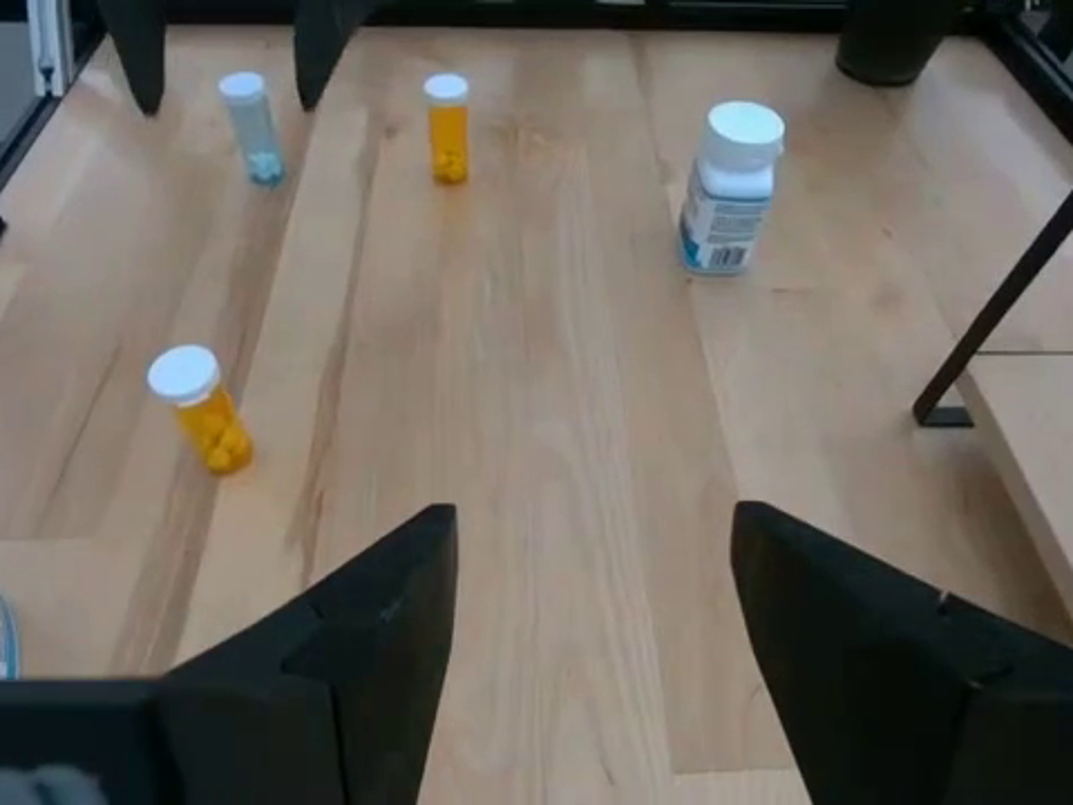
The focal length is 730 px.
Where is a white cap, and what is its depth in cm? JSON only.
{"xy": [186, 376], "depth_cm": 28.3}
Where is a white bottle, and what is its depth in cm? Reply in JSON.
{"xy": [732, 175], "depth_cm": 37.1}
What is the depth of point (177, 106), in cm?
51.0
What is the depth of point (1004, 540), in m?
0.32
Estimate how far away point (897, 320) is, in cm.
39.8
